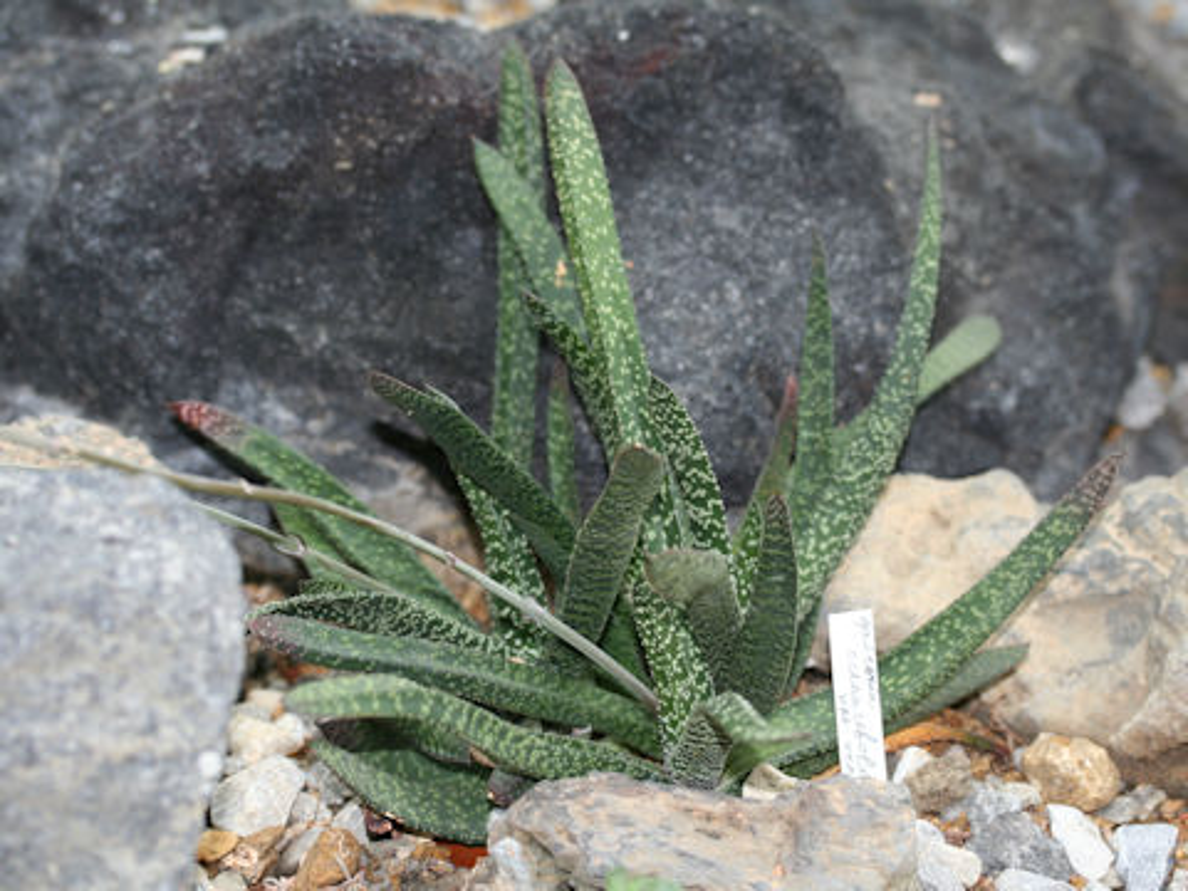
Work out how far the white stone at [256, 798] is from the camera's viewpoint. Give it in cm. 59.4 cm
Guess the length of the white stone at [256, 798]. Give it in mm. 30 mm
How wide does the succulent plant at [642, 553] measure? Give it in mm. 248 mm
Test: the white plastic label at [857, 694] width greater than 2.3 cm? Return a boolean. false
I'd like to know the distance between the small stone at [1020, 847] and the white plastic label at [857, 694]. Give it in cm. 6.9 cm
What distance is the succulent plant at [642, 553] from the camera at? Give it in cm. 59.7 cm
